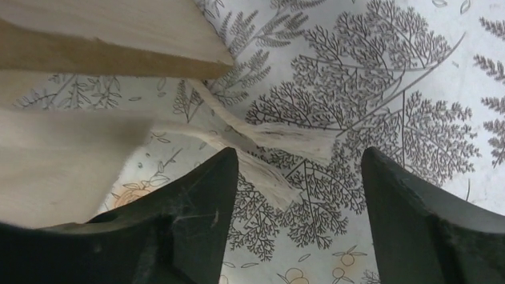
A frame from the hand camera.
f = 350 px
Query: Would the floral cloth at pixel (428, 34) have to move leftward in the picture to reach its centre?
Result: yes
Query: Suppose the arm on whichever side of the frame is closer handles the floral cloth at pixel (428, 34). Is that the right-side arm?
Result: yes
